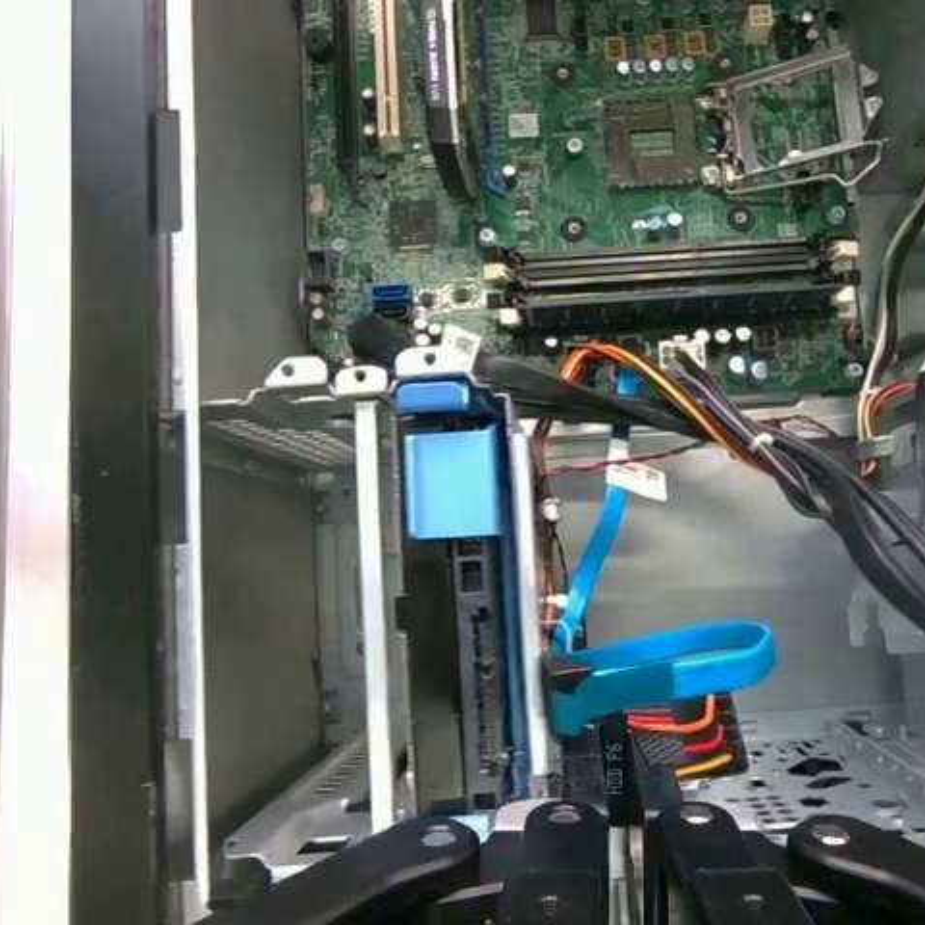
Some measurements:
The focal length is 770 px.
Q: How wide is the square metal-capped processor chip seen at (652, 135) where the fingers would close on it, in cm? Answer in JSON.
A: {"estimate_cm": 4.1}
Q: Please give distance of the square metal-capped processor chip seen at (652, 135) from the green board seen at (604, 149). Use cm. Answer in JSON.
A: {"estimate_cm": 2.3}
